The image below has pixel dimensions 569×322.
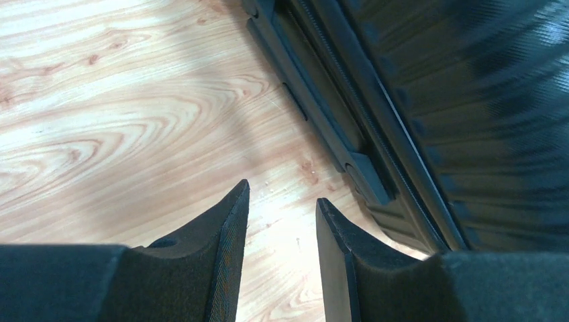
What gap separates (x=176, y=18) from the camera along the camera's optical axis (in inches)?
10.03

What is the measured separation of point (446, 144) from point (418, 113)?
2.3cm

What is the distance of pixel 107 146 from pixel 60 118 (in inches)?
1.52

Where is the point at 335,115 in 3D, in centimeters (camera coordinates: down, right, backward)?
(-3.7, 3.4, -21.8)

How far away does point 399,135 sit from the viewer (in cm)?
17.7

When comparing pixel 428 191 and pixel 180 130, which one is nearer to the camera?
pixel 428 191

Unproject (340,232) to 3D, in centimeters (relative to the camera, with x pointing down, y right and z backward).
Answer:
(2.2, 1.7, -9.5)

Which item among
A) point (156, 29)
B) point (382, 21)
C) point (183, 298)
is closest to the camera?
point (183, 298)

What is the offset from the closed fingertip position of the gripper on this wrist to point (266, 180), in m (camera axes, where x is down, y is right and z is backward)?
(-0.002, -0.022, -0.130)

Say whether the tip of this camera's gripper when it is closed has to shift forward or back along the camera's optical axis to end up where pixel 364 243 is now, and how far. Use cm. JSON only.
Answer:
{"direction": "back", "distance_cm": 6.3}

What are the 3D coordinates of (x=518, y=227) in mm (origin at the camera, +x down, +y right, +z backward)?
(34, 122, -153)

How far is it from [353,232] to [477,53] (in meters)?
0.096

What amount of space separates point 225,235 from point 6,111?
22.9 cm

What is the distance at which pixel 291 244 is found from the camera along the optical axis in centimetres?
28.5

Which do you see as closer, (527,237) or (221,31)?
(527,237)

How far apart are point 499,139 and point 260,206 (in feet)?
0.643

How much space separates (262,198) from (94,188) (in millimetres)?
139

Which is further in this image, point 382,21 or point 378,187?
point 378,187

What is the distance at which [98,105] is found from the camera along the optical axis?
0.756ft

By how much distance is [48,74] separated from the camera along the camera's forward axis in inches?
8.64

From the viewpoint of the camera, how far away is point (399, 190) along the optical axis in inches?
8.29

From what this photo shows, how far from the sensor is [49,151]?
0.218 meters

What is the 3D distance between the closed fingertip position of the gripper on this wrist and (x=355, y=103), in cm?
8.4

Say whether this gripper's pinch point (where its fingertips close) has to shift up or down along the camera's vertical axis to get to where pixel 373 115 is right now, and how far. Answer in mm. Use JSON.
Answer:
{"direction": "up", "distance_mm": 50}

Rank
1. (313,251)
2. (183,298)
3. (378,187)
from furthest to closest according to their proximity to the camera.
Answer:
(313,251)
(378,187)
(183,298)

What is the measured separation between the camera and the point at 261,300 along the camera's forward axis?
27.1 centimetres

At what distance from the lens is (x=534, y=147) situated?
12.7cm
